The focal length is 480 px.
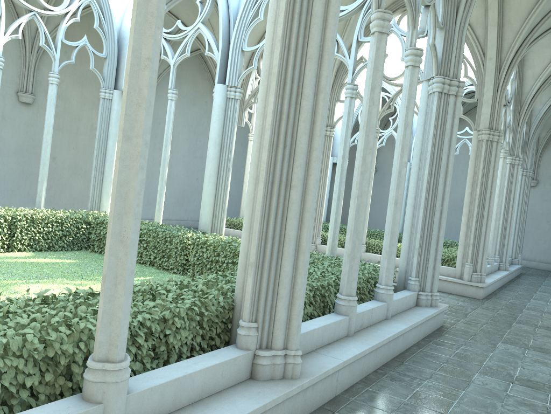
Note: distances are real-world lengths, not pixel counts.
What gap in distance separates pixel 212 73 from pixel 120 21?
28.6 feet

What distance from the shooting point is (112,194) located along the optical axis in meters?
2.64

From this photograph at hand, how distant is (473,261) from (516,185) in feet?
17.5

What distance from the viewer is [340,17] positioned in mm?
8913

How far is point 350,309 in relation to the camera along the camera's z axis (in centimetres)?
544

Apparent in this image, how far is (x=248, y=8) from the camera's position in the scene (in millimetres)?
10041

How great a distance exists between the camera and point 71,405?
256 centimetres

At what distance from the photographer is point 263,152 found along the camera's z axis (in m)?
3.83

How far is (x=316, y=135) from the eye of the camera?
3915 millimetres

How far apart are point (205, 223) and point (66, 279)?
10.4 ft

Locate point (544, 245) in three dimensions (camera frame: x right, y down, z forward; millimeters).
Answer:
(12442, 1753, 22046)

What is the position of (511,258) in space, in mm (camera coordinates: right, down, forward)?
(9123, 1982, 18409)

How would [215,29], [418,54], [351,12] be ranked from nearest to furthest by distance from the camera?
[418,54] → [351,12] → [215,29]

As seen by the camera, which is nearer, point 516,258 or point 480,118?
point 480,118

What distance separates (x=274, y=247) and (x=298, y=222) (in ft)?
0.95

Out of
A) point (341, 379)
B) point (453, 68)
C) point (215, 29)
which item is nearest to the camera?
point (341, 379)

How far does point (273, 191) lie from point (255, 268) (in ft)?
2.10

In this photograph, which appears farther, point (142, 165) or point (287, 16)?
point (287, 16)

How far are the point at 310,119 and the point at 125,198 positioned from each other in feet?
5.93

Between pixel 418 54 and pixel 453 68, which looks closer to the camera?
pixel 418 54

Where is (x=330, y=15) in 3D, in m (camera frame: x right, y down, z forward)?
(0.45, -1.56, 3.89)

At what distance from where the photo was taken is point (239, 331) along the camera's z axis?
3.84m

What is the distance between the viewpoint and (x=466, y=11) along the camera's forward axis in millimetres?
7781
